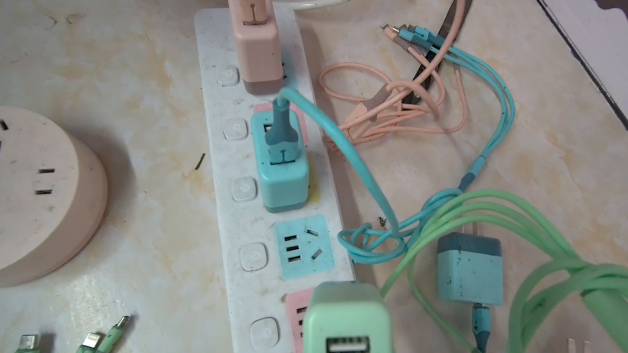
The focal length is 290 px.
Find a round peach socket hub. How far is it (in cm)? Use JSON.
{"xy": [16, 197], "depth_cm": 16.5}
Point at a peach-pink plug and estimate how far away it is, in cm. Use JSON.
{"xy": [257, 41], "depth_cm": 16.9}
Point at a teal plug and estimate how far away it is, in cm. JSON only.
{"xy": [283, 180], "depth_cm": 14.6}
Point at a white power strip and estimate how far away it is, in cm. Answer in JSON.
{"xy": [227, 216], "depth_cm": 18.2}
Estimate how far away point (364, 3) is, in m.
0.292
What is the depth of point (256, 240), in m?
0.180
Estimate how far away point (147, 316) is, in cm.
18.5
